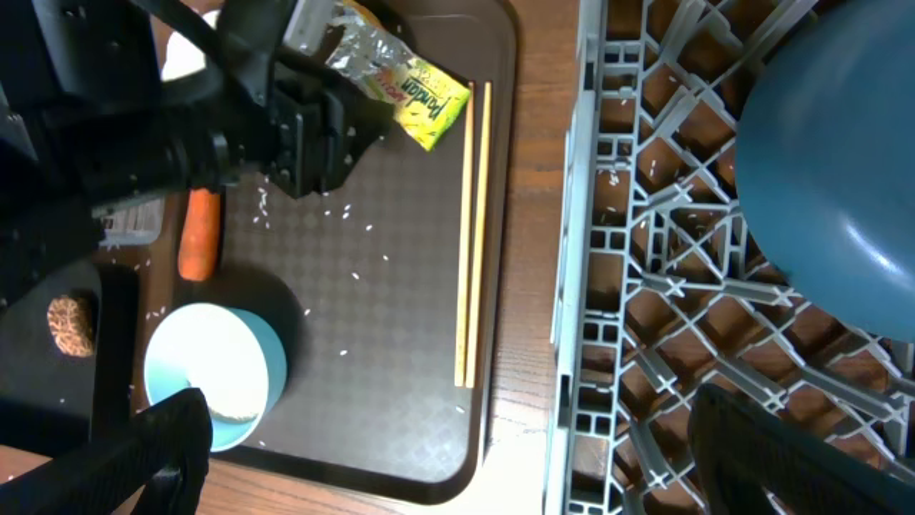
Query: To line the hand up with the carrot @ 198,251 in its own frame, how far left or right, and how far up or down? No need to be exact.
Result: Left: 224 millimetres, down: 92 millimetres.
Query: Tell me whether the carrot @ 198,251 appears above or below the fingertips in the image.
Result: Above.
